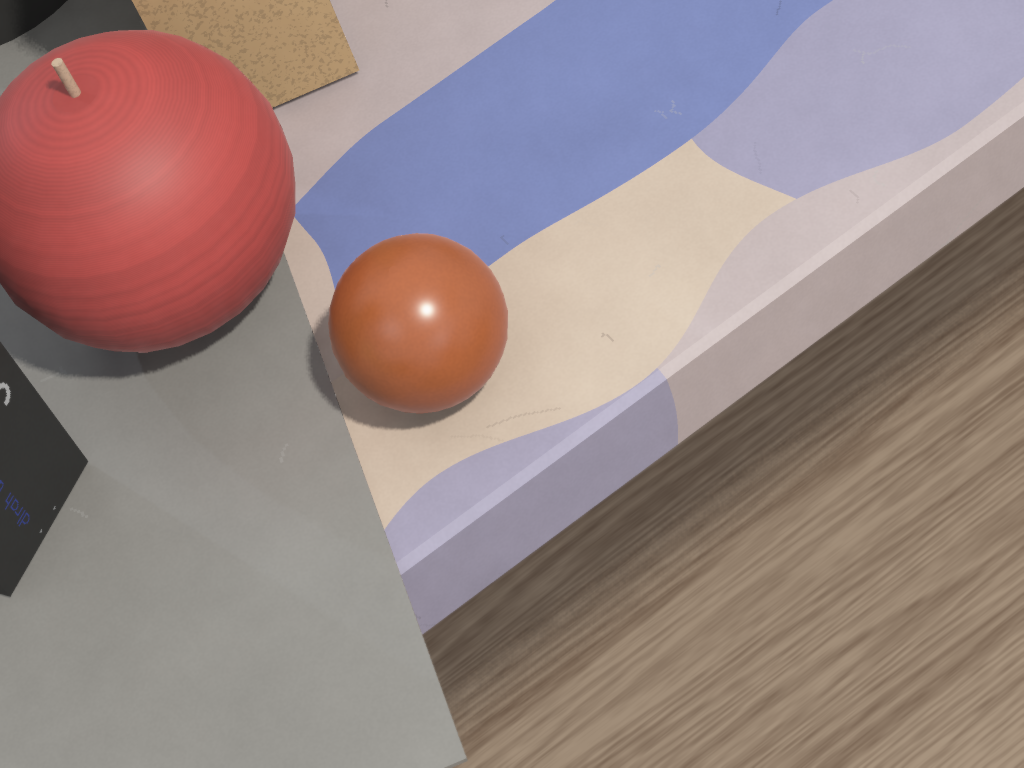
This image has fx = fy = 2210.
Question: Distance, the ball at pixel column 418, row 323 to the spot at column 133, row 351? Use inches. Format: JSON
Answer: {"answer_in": 3.1}

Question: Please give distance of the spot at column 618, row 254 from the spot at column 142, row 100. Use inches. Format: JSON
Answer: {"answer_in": 4.5}

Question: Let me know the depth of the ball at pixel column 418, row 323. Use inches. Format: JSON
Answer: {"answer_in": 18.5}

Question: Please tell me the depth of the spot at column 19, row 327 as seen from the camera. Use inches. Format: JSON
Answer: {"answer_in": 21.4}

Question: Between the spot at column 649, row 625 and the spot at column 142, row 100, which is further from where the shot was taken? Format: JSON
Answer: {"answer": "spot at column 649, row 625"}

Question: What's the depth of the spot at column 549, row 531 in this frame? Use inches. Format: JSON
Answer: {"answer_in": 19.9}

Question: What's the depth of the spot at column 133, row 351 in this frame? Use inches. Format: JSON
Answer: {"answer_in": 20.1}

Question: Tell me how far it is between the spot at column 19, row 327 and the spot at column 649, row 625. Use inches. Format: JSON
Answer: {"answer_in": 27.8}

